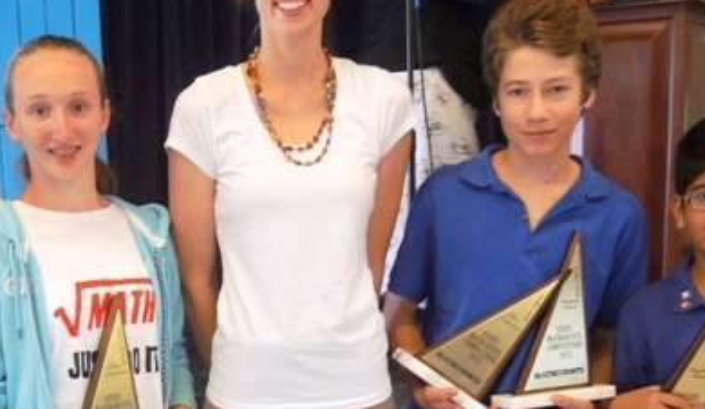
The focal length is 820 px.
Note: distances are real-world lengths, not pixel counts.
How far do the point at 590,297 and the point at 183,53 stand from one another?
2272 mm

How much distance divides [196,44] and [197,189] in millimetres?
2077

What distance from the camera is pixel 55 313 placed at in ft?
3.88

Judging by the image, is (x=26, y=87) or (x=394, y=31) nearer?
(x=26, y=87)

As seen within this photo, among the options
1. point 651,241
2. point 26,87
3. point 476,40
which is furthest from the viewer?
point 476,40

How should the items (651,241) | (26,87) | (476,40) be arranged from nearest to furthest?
(26,87) < (651,241) < (476,40)

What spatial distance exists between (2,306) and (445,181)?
0.73 m

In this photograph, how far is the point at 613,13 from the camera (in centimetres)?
228

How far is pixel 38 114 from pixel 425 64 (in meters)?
1.74

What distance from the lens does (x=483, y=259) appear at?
4.40 ft

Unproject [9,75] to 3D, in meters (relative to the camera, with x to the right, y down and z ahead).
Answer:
(-0.54, -0.21, 1.28)

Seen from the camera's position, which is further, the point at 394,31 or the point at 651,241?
the point at 394,31

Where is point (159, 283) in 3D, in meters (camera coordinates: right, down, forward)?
(-0.30, 0.12, 1.28)

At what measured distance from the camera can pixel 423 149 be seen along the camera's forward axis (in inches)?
108

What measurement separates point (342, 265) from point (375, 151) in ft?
0.65

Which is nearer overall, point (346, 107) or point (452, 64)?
point (346, 107)

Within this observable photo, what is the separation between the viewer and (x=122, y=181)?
325 cm

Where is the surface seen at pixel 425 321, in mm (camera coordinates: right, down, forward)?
(129, 207, 1468)

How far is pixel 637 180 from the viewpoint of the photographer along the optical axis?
2306 mm

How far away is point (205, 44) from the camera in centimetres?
326

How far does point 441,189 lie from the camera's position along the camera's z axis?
4.62 feet

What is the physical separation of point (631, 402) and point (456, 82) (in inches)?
64.6

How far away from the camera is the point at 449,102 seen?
275cm
